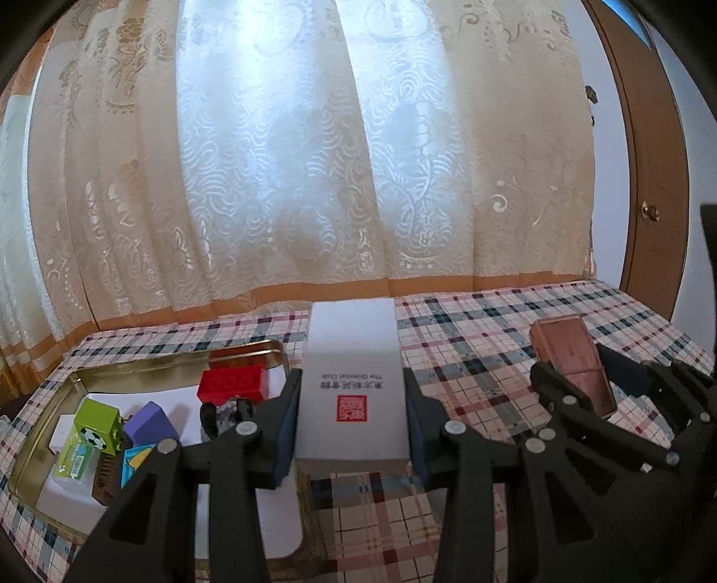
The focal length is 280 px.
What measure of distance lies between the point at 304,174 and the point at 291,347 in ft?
0.767

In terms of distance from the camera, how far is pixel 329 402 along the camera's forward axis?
9.6 centimetres

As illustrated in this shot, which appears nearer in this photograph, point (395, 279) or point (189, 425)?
point (189, 425)

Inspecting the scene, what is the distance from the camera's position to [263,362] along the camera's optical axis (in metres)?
0.252

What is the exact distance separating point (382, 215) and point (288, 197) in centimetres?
13.8

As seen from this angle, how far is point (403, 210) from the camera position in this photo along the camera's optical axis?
14.72 inches

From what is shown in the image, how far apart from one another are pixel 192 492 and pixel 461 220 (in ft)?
1.411

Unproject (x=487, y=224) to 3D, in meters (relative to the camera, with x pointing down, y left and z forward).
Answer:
(-0.134, -0.223, 0.393)

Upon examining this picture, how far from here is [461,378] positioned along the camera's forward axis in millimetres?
253

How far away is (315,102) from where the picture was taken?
28.6 centimetres

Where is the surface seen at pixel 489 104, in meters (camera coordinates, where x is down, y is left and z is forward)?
(-0.313, -0.214, 0.297)

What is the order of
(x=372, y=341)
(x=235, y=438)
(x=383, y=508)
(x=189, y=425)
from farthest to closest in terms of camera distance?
(x=189, y=425)
(x=383, y=508)
(x=372, y=341)
(x=235, y=438)

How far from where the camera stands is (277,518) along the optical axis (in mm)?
132

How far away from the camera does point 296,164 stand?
1.117 feet

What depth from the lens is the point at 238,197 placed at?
35.2cm

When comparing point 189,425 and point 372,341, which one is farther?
point 189,425

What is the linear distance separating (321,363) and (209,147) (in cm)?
35.5

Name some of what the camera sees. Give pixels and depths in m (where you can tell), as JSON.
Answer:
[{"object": "purple block", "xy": [150, 424], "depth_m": 0.160}, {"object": "red brick", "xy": [231, 387], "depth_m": 0.219}, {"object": "gold tray", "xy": [54, 404]}, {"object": "white carton", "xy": [352, 381], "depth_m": 0.102}, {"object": "green block", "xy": [97, 424]}]
